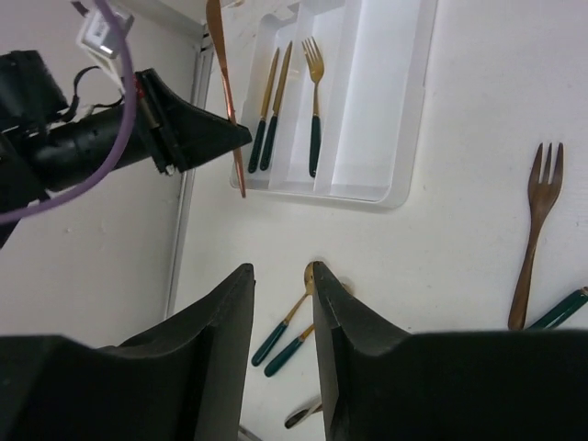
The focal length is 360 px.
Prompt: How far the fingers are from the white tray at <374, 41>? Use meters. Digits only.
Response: 0.392

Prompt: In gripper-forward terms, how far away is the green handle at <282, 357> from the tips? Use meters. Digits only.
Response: 0.090

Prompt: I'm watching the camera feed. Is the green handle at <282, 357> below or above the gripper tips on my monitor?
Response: Below.

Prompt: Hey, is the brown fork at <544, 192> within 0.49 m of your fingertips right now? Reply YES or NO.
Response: YES.

